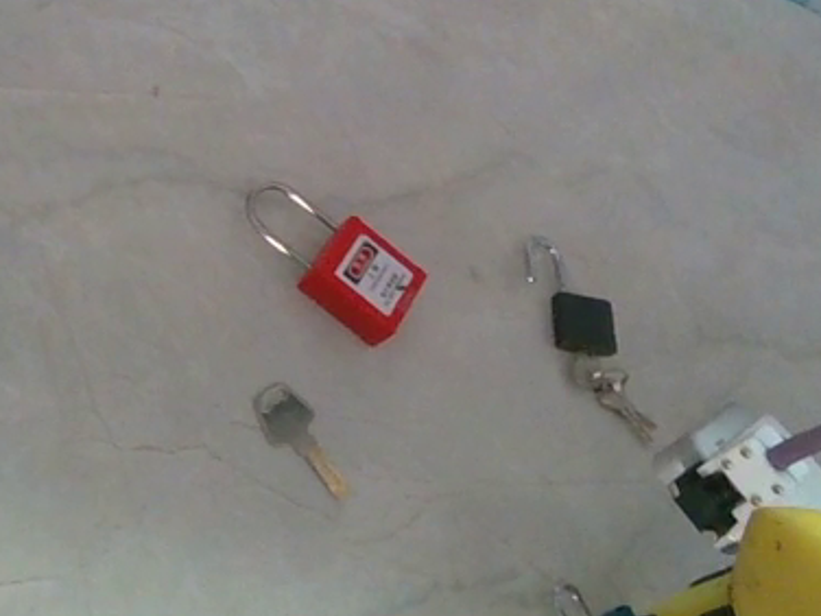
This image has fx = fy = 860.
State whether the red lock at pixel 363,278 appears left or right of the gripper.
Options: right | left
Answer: right
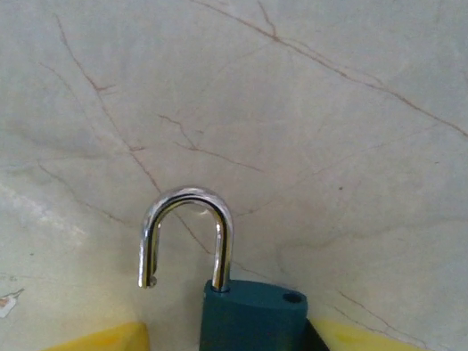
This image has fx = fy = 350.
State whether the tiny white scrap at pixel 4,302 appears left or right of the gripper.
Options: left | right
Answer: left
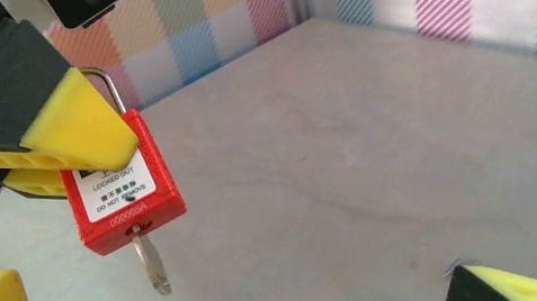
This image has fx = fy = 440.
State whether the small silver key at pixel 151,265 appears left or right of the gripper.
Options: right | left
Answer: left
